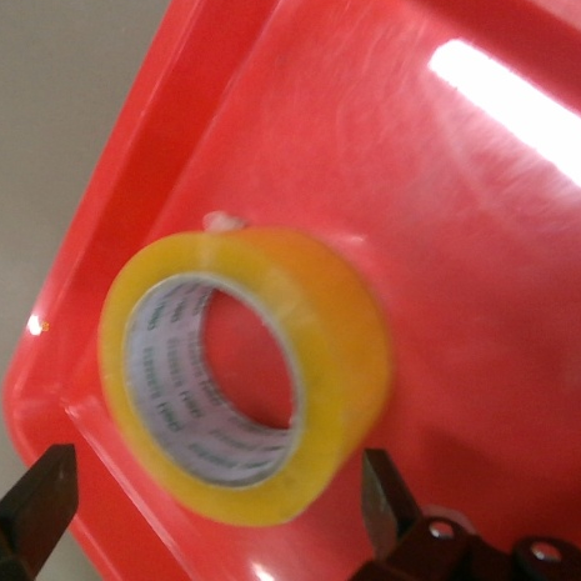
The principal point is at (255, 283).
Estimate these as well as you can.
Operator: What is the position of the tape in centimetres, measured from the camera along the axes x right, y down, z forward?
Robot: [-0.6, 7.3, 18.6]
